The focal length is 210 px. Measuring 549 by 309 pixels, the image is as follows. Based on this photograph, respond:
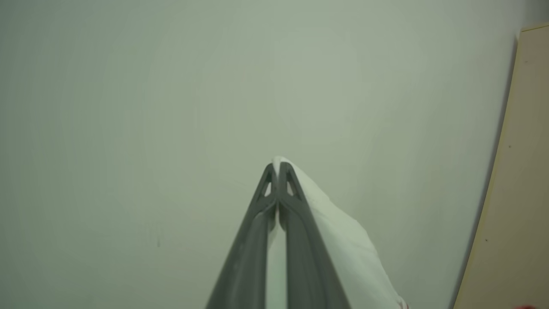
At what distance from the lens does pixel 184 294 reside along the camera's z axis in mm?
443

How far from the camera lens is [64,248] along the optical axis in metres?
0.340

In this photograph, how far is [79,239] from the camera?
35.1 centimetres

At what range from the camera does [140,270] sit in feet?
1.311

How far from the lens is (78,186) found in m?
0.355

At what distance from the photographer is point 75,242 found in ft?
1.141

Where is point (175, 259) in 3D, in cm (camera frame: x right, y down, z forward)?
(-21.4, 20.7, 43.9)

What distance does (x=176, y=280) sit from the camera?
1.425 ft

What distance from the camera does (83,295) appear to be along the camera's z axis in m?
0.353

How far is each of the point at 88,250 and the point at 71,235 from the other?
3.9 centimetres

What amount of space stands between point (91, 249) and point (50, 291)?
91mm

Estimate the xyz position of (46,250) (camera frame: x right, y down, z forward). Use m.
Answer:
(-0.387, 0.148, 0.326)

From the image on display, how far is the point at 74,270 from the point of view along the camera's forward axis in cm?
34.7

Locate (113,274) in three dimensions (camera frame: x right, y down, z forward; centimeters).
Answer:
(-30.6, 20.9, 37.6)
